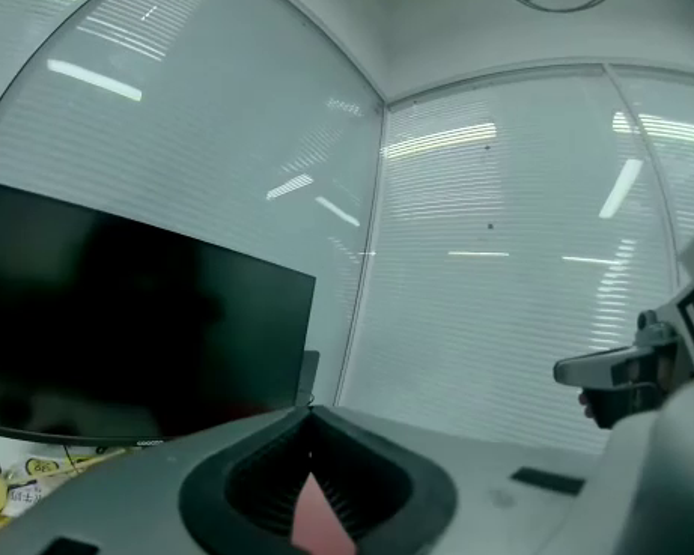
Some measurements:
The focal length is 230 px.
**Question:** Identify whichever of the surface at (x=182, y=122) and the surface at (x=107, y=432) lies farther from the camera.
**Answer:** The surface at (x=182, y=122).

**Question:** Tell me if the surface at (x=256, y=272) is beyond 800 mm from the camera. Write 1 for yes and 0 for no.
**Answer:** 0

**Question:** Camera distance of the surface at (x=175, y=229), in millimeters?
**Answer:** 416 mm.

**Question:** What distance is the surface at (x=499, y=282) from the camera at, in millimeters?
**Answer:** 720 mm.

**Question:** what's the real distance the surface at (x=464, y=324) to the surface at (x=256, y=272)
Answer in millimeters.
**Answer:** 687 mm.

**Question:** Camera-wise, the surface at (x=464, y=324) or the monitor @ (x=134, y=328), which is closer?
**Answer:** The monitor @ (x=134, y=328).

